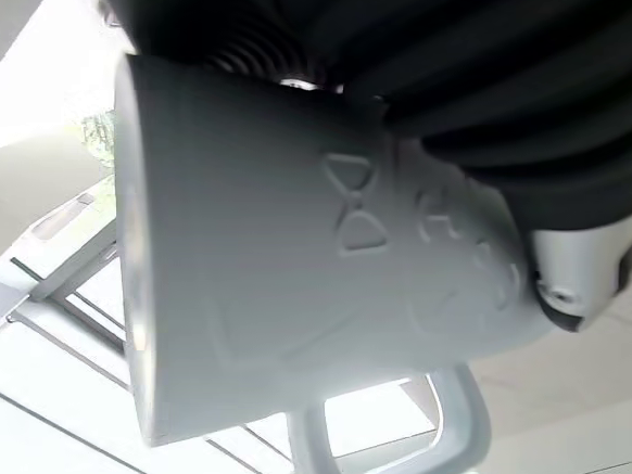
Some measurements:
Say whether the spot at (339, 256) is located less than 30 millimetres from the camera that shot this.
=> No.
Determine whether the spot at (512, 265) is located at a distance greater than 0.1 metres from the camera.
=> No.
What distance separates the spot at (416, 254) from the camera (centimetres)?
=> Approx. 6.9 centimetres.
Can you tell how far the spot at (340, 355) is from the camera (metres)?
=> Approx. 0.063 metres.
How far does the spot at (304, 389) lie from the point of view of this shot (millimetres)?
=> Approx. 62 millimetres.
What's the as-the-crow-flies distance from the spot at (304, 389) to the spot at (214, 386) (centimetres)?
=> Approx. 1.7 centimetres.
